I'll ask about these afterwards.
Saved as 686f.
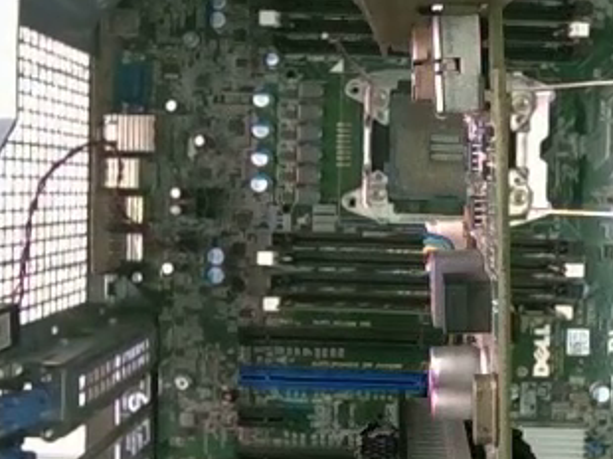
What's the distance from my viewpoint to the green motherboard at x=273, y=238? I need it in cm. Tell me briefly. 38.2 cm, roughly.
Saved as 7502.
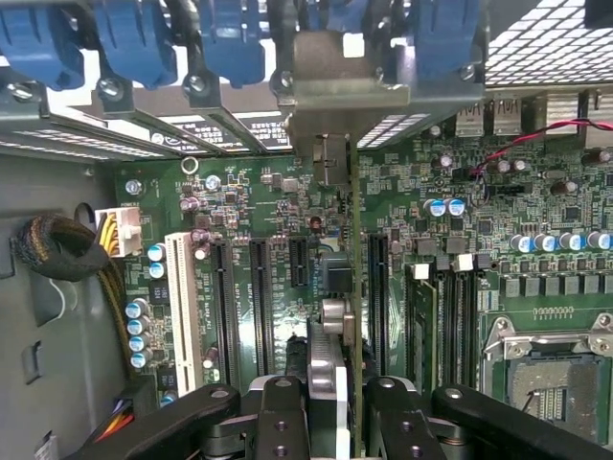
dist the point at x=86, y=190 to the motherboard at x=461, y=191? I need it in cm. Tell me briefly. Roughly 18.8 cm in a straight line.
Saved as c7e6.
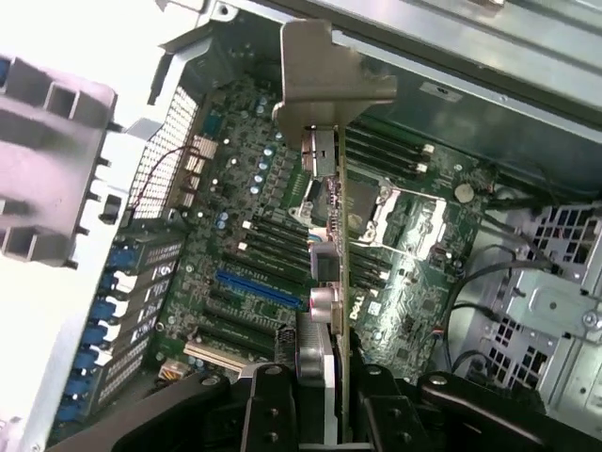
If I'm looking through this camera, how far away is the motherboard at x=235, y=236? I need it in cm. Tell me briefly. Somewhere near 38.7 cm.
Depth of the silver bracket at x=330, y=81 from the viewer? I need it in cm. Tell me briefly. 9.4 cm from the camera.
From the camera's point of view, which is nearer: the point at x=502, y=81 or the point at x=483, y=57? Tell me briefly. Looks like the point at x=502, y=81.
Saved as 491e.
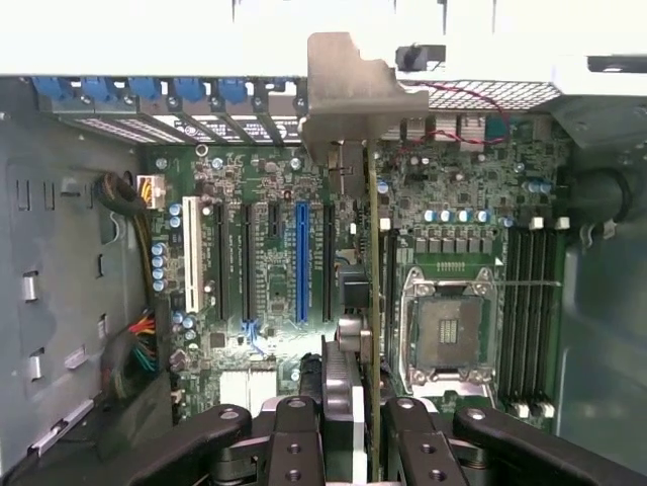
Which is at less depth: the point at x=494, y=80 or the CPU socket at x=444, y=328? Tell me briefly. The point at x=494, y=80, by the look of it.
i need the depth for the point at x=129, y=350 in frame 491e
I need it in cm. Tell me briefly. Around 25.8 cm.
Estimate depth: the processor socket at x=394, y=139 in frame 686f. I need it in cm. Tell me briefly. Somewhere near 38.0 cm.
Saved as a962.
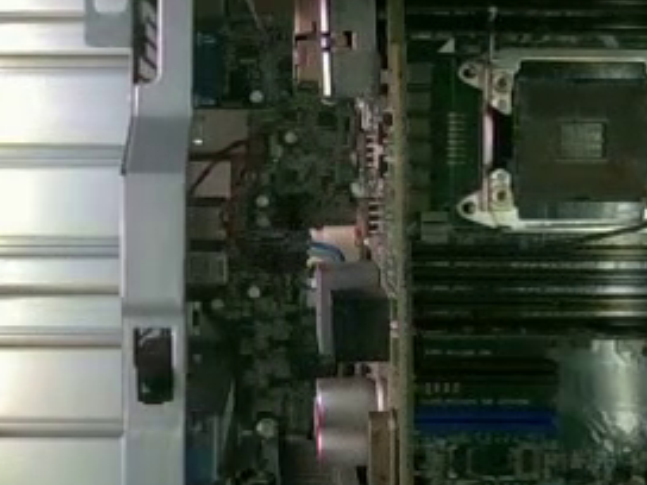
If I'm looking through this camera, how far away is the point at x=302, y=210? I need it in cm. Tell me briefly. I'd estimate 38.8 cm.
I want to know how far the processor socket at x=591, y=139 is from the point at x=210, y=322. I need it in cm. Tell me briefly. I get 17.3 cm.
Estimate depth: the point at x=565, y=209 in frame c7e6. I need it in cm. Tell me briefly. Somewhere near 36.2 cm.
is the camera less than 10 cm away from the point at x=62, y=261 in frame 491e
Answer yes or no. No.
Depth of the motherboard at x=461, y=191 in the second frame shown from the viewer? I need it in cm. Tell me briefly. 19.6 cm, roughly.
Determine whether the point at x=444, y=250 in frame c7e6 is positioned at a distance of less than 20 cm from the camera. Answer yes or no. No.
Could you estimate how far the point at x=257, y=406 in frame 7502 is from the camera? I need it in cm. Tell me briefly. 10.0 cm or so.
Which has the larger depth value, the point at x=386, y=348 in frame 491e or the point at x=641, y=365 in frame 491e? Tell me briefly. I'd go with the point at x=386, y=348 in frame 491e.
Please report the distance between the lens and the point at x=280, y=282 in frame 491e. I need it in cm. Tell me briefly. It's 30.8 cm away.
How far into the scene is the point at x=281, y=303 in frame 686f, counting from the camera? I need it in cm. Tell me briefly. About 37.7 cm.
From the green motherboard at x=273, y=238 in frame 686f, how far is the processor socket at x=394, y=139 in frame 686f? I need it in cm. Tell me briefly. Just about 7.6 cm.
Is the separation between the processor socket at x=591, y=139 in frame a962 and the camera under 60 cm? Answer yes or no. Yes.
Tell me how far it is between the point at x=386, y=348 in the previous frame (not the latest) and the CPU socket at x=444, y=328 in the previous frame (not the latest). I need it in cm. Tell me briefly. Estimated: 4.9 cm.
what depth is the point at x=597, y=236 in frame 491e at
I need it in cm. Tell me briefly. The depth is 27.8 cm.
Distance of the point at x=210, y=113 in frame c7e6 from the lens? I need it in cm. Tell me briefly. Around 37.4 cm.
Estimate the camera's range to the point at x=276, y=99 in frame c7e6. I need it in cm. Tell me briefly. The depth is 38.2 cm.
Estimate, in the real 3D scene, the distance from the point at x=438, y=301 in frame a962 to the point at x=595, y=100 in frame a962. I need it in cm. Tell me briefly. Roughly 10.4 cm in a straight line.
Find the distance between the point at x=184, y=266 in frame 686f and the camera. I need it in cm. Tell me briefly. Maybe 39.9 cm.
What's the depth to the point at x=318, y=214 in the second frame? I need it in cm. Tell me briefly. It's 19.7 cm away.
